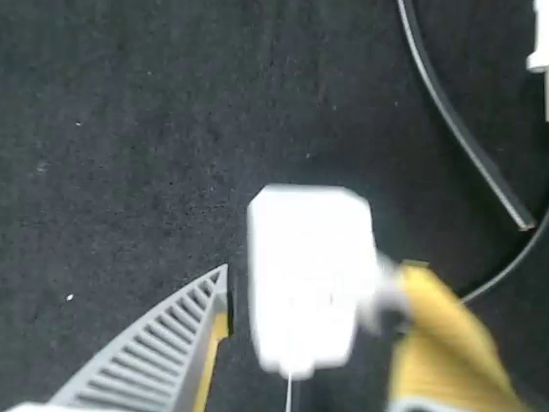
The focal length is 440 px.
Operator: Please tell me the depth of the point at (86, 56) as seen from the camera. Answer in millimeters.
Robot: Close to 141mm.
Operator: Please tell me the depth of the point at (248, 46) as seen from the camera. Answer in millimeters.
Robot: Close to 140mm.
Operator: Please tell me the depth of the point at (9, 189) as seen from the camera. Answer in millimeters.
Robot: Close to 153mm.
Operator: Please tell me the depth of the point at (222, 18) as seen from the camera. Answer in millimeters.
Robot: Close to 138mm.
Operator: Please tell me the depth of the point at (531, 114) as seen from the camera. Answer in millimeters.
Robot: Close to 143mm.
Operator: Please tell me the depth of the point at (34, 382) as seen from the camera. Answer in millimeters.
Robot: Close to 171mm.
